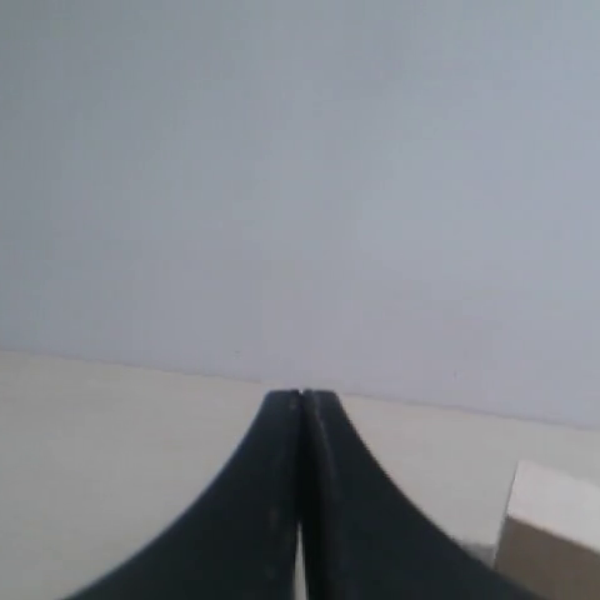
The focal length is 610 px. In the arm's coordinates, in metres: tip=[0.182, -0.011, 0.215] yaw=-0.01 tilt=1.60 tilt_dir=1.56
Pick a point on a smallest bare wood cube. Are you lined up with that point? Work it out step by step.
Smallest bare wood cube: pixel (568, 543)
Going straight down, the gripper lands: below the picture
Offset right in the picture ~ 0.197 m
Offset up in the picture ~ 0.217 m
Picture right, in the arm's axes = (cos(yaw), sin(yaw)) = (cos(-0.01), sin(-0.01)) = (1.000, -0.010)
Picture up, in the arm's axes = (-sin(yaw), cos(yaw)) = (0.010, 1.000)
Move = offset right * picture right + offset up * picture up = 0.197 * (1.000, -0.010) + 0.217 * (0.010, 1.000) = (0.199, 0.215) m
Target = tip + move = (0.182, -0.011) + (0.199, 0.215) = (0.381, 0.204) m
Distance to move = sqrt(0.199**2 + 0.215**2) = 0.293 m
Lined up (within 0.02 m)? 0.293 >= 0.02, so no
